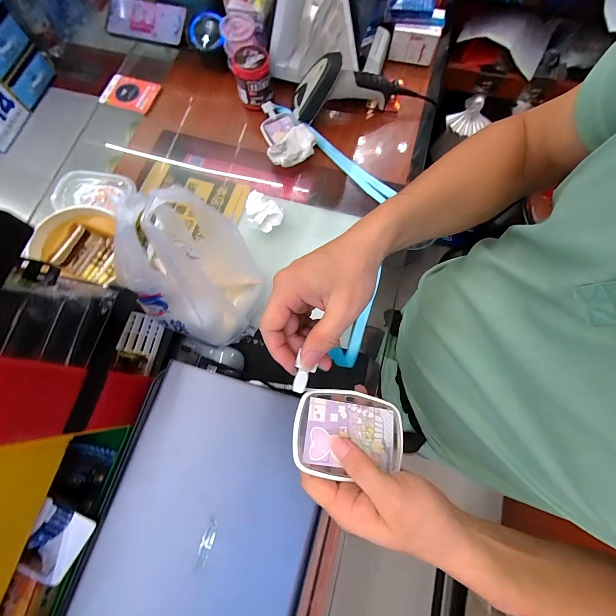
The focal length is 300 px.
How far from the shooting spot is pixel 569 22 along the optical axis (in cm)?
73.9

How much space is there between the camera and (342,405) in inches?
11.03

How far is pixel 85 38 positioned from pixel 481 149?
2.782 m

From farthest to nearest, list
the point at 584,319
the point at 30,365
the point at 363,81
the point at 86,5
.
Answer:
the point at 86,5
the point at 363,81
the point at 30,365
the point at 584,319

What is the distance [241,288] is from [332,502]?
0.950 ft

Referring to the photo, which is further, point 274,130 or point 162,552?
point 274,130

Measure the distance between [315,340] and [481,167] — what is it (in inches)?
8.92

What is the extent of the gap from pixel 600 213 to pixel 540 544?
26.7 cm

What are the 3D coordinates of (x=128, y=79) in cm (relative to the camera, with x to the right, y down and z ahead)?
(-36.0, -45.8, 60.9)

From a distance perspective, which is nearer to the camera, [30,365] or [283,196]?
[30,365]

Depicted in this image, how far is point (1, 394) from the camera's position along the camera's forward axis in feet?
0.696

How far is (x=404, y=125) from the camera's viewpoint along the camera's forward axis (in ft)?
2.021

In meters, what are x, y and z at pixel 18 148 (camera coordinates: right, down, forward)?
(-1.602, -0.882, 1.679)

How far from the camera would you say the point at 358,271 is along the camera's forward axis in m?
0.237

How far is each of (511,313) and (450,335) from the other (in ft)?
0.233

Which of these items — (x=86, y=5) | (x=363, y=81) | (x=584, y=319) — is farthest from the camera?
(x=86, y=5)

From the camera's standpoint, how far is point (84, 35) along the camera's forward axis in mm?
1931

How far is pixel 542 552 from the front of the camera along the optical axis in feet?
0.805

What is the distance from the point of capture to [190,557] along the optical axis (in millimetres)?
350

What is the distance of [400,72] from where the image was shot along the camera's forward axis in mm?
635

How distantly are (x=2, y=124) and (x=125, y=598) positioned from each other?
2265mm

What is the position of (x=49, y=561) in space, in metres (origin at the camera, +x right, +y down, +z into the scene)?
(-0.289, 0.282, 0.339)
